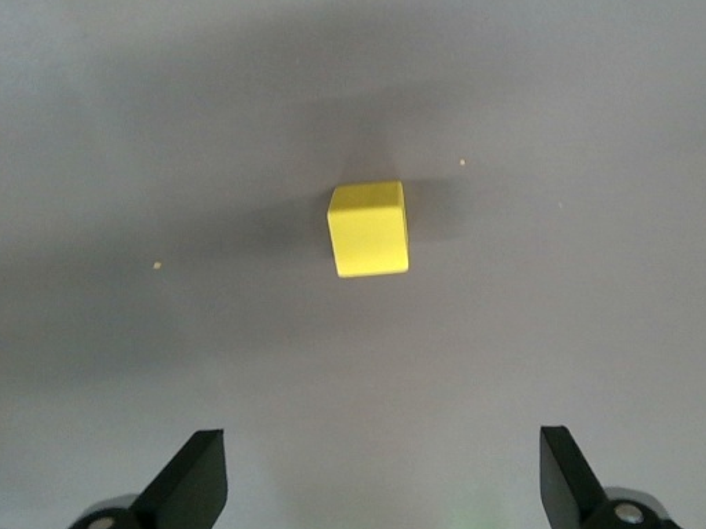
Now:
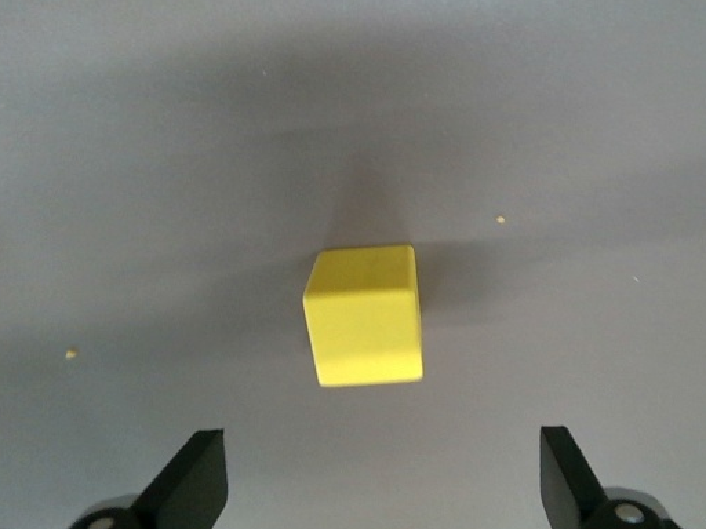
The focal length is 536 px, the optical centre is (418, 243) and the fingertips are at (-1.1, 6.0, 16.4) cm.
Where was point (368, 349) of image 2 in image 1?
[372, 249]
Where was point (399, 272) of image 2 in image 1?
[392, 196]
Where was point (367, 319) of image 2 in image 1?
[371, 228]
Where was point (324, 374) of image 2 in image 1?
[342, 267]
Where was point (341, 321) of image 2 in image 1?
[353, 230]
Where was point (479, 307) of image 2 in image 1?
[450, 227]
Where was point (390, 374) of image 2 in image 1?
[387, 267]
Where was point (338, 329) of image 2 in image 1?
[351, 236]
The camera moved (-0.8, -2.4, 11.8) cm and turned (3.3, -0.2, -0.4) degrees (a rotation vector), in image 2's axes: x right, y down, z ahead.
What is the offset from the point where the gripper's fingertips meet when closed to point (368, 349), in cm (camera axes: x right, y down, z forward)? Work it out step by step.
Same point in image 1: (372, 249)
Lens distortion: small
Corrected for the turn = (372, 249) rotated by (-3.3, 0.2, 0.4) degrees = (374, 280)
Parallax in y = 280 - 349 = -69 px
Pixels from centre = 280 - 243 = 37 px
Depth = (focal length * move down - pixels from centre * move ahead) / parallax = (536 * (-2.4) - 37 * 11.8) / (-69) = (-1286.4 - 436.6) / (-69) = -1723 / (-69) = 25.0 cm
Right of the camera = (x - centre x) * depth / focal length = (368 - 418) * 25.0 / 536 = -2.3 cm
Down from the camera = (y - centre y) * depth / focal length = (349 - 243) * 25.0 / 536 = 4.9 cm
Offset = (right, down, depth) - fingertips = (-2.3, 4.9, 25.0) - (-1.1, 6.0, 16.4) = (-1.2, -1.1, 8.6) cm
Would closing now pinch that exact spot? no
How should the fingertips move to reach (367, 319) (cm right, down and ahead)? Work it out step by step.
Same point in image 1: (371, 228)
Lens distortion: small
Corrected for the turn = (371, 228) rotated by (-3.3, 0.2, 0.4) degrees = (373, 259)
Parallax in y = 259 - 319 = -60 px
Pixels from centre = 259 - 243 = 16 px
Depth = (focal length * move down - pixels from centre * move ahead) / parallax = (536 * (-2.4) - 16 * 11.8) / (-60) = (-1286.4 - 188.8) / (-60) = -1475.2 / (-60) = 24.6 cm
Right of the camera = (x - centre x) * depth / focal length = (367 - 418) * 24.6 / 536 = -2.3 cm
Down from the camera = (y - centre y) * depth / focal length = (319 - 243) * 24.6 / 536 = 3.5 cm
Offset = (right, down, depth) - fingertips = (-2.3, 3.5, 24.6) - (-1.1, 6.0, 16.4) = (-1.2, -2.5, 8.2) cm
Would closing now pinch that exact spot? no
